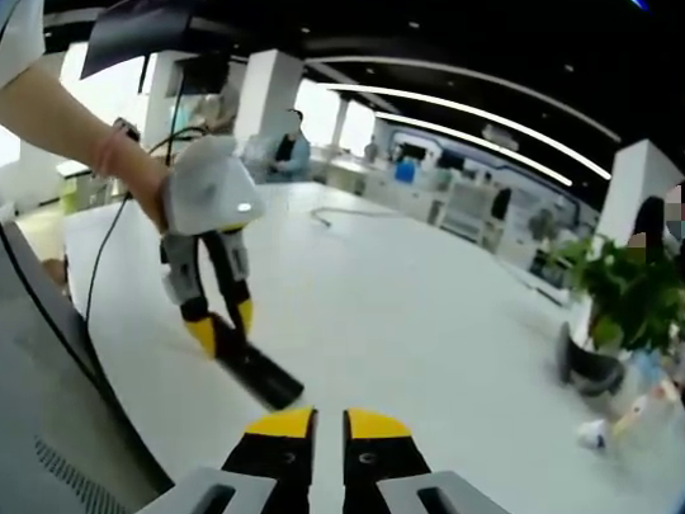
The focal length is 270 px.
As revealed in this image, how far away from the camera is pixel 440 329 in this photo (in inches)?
15.68

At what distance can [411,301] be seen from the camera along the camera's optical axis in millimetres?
462

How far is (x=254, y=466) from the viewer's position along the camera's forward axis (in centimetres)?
5.7

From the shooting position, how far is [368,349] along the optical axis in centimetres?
31.9

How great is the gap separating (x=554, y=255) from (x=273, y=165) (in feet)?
9.437

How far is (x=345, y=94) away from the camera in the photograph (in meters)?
4.702

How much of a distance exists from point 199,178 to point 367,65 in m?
4.434

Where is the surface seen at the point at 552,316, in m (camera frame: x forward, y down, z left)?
(0.576, 0.151, -0.598)

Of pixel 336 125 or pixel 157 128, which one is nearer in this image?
pixel 157 128

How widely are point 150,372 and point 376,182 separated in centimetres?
283.8

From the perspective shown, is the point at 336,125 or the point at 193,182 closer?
the point at 193,182

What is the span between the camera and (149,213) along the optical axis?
195mm

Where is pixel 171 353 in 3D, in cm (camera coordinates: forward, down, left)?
(22.8, 9.9, 17.8)

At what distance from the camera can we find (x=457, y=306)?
48.7 cm

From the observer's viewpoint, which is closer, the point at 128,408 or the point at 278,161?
the point at 128,408

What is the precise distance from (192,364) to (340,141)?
17.625 ft

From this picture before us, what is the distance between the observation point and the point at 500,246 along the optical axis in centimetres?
232.6

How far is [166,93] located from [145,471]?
7.662 feet

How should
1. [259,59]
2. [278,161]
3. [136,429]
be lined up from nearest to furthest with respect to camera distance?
[136,429]
[278,161]
[259,59]

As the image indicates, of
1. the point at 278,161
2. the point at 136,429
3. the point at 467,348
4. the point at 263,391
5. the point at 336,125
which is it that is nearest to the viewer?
the point at 136,429

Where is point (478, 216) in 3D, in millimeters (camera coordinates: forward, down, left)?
(2346, -410, -1316)

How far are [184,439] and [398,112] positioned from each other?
5.845 m

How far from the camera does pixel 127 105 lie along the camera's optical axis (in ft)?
7.168
